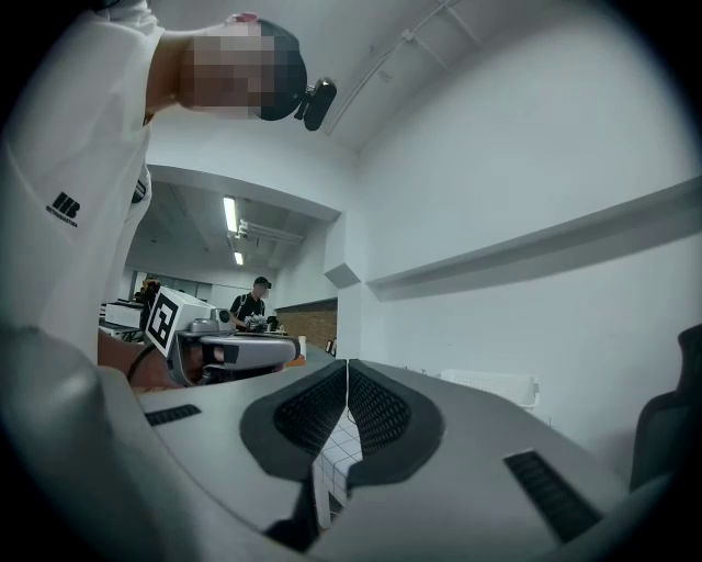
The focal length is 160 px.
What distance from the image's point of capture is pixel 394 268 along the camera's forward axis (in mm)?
1134

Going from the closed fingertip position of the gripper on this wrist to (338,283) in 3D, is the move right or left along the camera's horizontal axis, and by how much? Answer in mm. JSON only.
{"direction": "left", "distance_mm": 123}

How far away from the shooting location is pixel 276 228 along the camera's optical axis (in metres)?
3.534

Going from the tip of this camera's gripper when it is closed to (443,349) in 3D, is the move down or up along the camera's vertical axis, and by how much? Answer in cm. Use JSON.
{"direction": "down", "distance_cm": 37.0}

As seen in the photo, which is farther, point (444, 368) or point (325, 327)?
point (325, 327)

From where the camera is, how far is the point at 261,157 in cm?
123.4

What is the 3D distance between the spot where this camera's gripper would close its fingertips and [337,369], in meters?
0.012

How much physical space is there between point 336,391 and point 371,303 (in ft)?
4.374

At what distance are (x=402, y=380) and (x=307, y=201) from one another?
64.37 inches

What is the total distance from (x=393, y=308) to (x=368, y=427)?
125.6 cm

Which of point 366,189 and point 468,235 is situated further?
point 366,189

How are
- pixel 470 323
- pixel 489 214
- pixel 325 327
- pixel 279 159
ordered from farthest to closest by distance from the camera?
pixel 325 327 → pixel 279 159 → pixel 470 323 → pixel 489 214

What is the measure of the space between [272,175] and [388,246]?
120.6 centimetres

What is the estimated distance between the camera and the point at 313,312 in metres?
2.891

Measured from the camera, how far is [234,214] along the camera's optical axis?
2700mm

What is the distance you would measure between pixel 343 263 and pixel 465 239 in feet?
3.004

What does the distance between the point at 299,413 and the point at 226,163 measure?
1.780 metres

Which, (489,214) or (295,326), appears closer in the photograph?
(489,214)

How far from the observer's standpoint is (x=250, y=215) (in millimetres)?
3081

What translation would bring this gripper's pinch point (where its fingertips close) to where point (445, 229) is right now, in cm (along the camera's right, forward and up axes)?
(52.6, 71.6, 31.9)

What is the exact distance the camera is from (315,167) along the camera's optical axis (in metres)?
1.538

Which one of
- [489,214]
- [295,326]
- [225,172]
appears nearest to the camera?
[489,214]

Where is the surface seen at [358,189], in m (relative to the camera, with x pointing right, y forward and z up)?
(0.077, 1.760, 1.014)

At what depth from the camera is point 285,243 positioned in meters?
3.861

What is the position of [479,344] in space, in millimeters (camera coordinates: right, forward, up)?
(666, 703, -341)

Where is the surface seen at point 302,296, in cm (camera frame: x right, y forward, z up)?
(-91.4, 300.9, -34.5)

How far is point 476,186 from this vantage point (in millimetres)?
678
